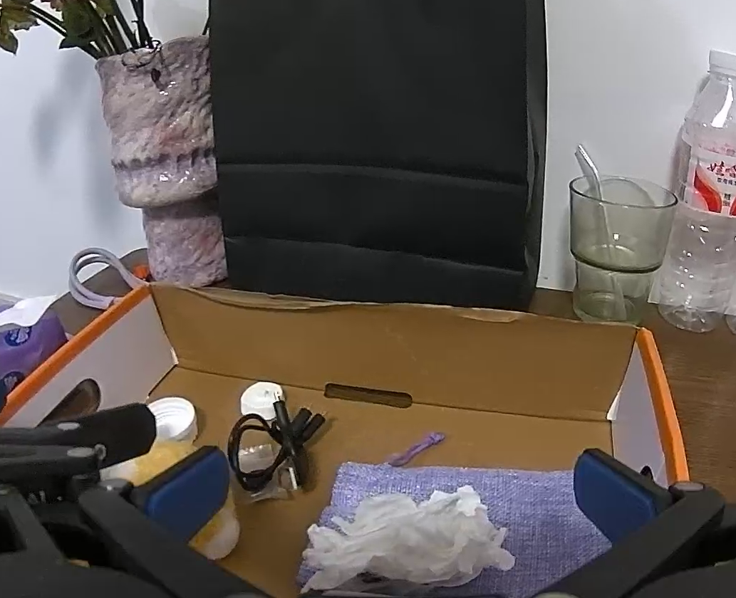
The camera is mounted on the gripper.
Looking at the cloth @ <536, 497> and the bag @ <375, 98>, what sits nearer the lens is the cloth.
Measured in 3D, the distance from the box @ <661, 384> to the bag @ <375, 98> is 25.7cm.
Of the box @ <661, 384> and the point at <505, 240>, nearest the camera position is the box @ <661, 384>.
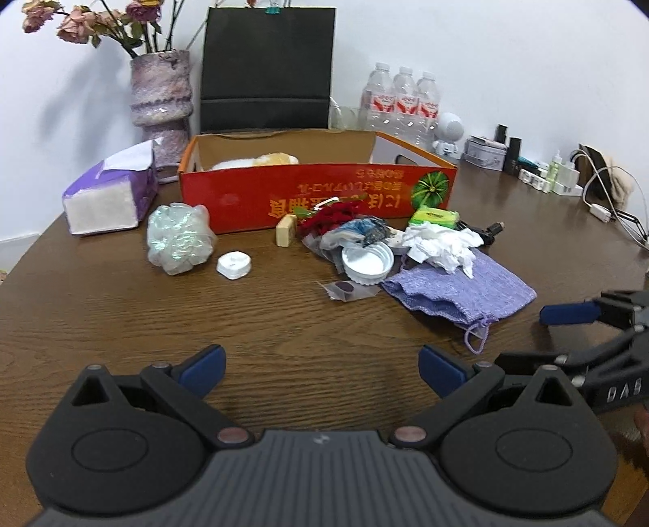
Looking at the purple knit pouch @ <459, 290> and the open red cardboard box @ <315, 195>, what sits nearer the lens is the purple knit pouch.
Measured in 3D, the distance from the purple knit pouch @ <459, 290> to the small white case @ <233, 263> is 18.7cm.
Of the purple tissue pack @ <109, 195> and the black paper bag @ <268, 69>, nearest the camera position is the purple tissue pack.
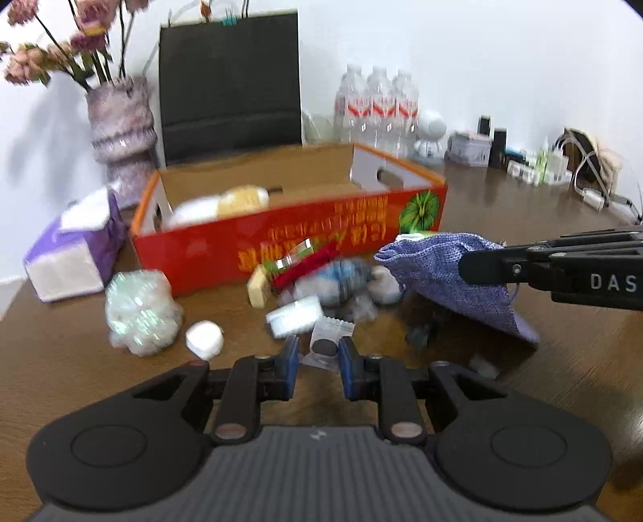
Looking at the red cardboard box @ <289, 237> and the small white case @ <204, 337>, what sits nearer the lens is the small white case.
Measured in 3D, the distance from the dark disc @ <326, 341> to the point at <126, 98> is 52.5cm.
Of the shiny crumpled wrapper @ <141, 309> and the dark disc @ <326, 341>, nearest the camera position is the dark disc.
